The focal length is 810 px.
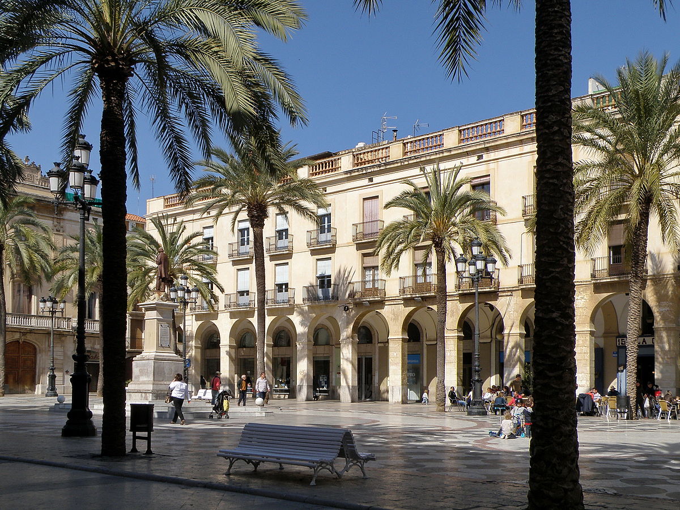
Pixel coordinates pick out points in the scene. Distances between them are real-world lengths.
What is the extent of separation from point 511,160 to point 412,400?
1510cm

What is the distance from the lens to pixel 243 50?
1257 cm

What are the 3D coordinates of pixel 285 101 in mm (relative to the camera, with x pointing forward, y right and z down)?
(14203, -960, -2691)

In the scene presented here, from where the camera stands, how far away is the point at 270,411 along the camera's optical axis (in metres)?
31.2

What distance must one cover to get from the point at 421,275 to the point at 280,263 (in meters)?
10.6

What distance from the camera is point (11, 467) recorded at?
473 inches

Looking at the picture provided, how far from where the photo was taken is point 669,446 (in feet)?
56.0

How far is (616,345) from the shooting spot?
38.6 metres

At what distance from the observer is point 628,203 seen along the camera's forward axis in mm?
33875

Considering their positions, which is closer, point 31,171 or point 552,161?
point 552,161

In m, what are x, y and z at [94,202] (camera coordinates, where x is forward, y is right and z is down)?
(17.72, -5.37, -1.15)

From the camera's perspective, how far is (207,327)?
54.7 metres

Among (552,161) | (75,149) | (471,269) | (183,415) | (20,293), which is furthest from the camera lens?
(20,293)

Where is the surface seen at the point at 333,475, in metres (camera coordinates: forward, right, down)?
(11.20, -0.09, 3.05)

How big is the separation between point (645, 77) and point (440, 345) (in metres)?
13.2

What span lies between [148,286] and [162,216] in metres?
12.6

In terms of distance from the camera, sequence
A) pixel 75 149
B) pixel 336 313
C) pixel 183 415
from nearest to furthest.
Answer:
pixel 75 149 < pixel 183 415 < pixel 336 313

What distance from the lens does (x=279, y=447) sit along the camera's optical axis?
10.9 m

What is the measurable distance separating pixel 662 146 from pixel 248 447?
22.5 metres

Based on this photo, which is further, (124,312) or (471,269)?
(471,269)

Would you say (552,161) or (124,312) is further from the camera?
(124,312)

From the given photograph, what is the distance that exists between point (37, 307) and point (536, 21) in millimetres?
54936

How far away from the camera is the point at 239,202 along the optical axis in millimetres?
38125
